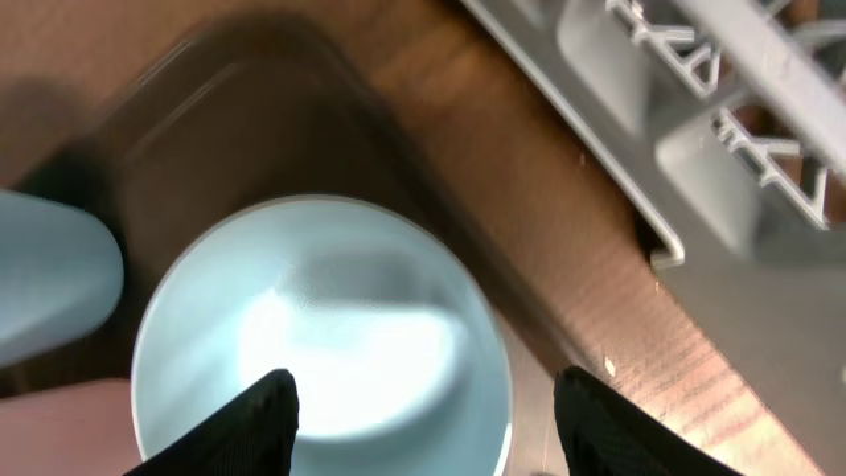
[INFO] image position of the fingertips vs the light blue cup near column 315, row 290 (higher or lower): lower
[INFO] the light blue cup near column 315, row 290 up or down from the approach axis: down
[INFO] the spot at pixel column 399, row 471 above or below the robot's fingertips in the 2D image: below
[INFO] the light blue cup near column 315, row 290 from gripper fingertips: 9.1 cm
